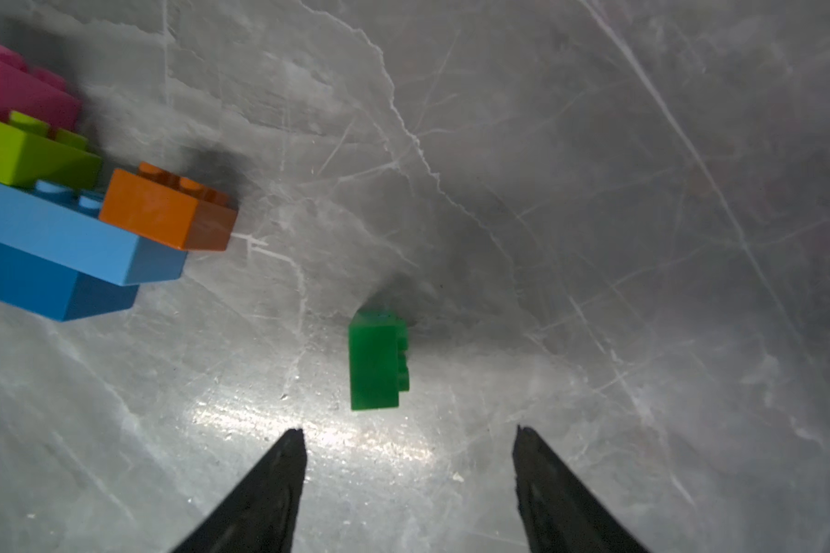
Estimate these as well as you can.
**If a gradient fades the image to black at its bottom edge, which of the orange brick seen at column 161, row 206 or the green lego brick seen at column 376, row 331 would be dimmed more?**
the green lego brick

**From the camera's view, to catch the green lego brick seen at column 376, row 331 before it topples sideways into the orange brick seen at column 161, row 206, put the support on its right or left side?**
left

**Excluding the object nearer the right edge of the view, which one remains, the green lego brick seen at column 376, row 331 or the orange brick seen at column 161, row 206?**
the orange brick

